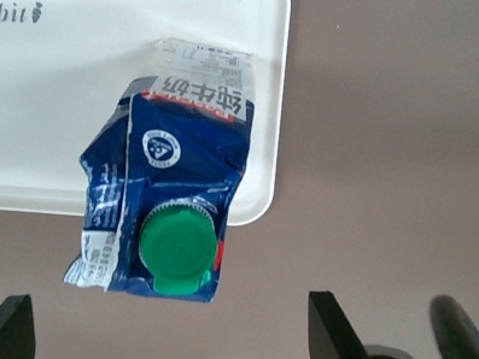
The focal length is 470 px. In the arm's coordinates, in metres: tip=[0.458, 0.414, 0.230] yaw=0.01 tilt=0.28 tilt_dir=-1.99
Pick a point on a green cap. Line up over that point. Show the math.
Green cap: at (179, 242)
Spot straight below the gripper: (181, 259)
Error right in the picture: about 0.000 m
Error up in the picture: about 0.007 m
Picture right, in the arm's axes = (cos(yaw), sin(yaw)) = (cos(0.01), sin(0.01)) = (1.000, 0.010)
Picture up, in the arm's axes = (-sin(yaw), cos(yaw)) = (-0.010, 1.000)
Move = error right * picture right + error up * picture up = 0.000 * (1.000, 0.010) + 0.007 * (-0.010, 1.000) = (0.000, 0.007) m
Target = tip + move = (0.458, 0.414) + (0.000, 0.007) = (0.458, 0.421) m
Length of the move = sqrt(0.000^2 + 0.007^2) = 0.007 m
Already lined up (within 0.02 m)? 0.007 < 0.02, so yes
